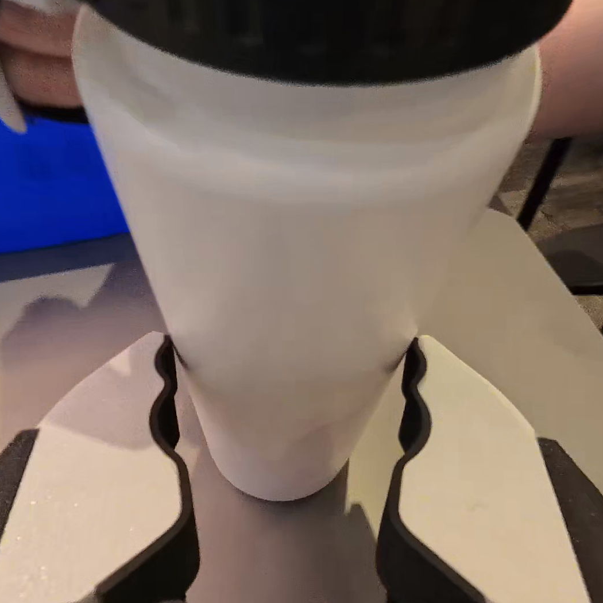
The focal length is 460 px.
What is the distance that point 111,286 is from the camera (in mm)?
289

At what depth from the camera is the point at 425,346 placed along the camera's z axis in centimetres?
11.8

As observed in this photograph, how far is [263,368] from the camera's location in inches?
3.77

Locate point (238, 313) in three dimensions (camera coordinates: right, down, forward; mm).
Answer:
(-11, 3, 80)

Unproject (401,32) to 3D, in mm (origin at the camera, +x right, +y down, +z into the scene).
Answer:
(9, -23, 46)

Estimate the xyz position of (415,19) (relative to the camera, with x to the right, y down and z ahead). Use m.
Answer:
(0.010, -0.024, 0.045)

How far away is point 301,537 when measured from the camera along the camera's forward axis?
194 mm

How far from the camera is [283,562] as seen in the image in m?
0.187

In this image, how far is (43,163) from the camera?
261 millimetres

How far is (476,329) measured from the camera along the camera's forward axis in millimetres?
279

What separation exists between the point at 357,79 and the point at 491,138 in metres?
0.023

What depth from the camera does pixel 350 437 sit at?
0.140 m

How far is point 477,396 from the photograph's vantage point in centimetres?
10.0
